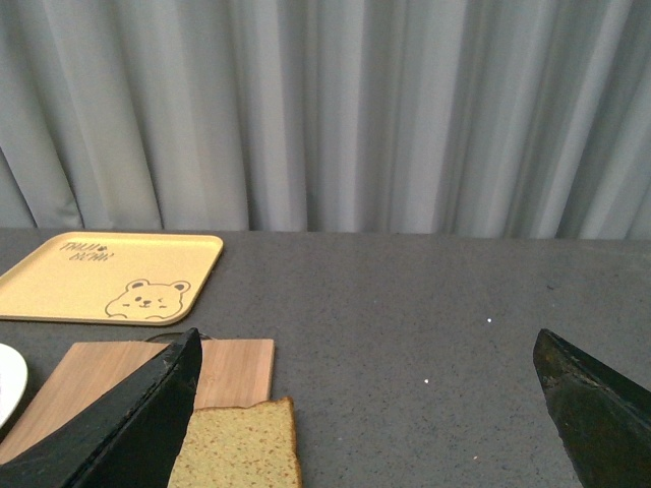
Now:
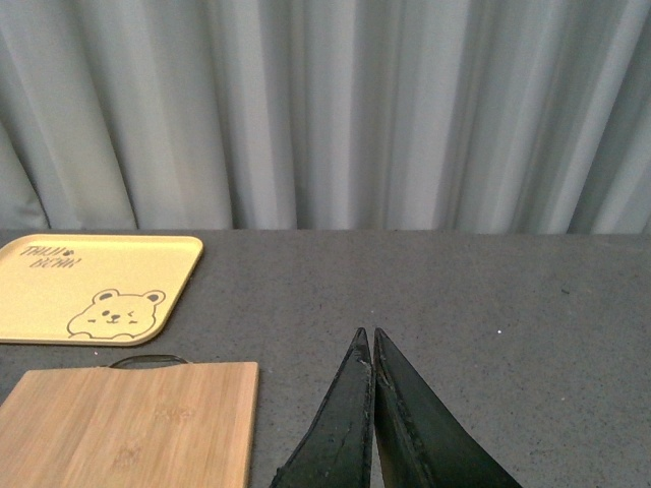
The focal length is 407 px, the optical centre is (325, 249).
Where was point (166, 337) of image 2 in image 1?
[192, 319]
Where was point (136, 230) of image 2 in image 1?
[162, 230]
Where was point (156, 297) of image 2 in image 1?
[182, 286]
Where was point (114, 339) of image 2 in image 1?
[147, 319]
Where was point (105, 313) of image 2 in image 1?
[137, 299]
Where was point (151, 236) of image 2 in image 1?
[176, 235]
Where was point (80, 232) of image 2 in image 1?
[112, 230]
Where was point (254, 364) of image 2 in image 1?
[271, 341]
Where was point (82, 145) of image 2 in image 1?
[119, 152]
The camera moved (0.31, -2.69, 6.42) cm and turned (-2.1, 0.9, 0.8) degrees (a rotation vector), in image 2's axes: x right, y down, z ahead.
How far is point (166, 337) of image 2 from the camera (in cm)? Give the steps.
Same point in image 1: (192, 319)
Lens distortion: small
Corrected for the turn = (192, 319) rotated by (2.1, -0.9, -0.8) degrees = (187, 306)
Parallax in y = 306 - 337 = -31 px
Pixels from centre = 306 - 249 = 57 px
Depth = (focal length * move down - pixels from centre * move ahead) / parallax = (407 * (-2.69) - 57 * 6.42) / (-31) = (-1094.83 - 365.94) / (-31) = -1460.77 / (-31) = 47.1 cm
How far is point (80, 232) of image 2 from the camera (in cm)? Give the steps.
Same point in image 1: (112, 230)
Lens distortion: small
Corrected for the turn = (112, 230) rotated by (2.1, -0.9, -0.8) degrees = (103, 218)
Parallax in x = 103 - 80 = 23 px
Pixels from centre = 103 - 325 = -222 px
Depth = (focal length * move right - pixels from centre * move ahead) / parallax = (407 * 0.31 - (-222) * 6.42) / 23 = (126.17 - (-1425.24)) / 23 = 1551.41 / 23 = 67.5 cm
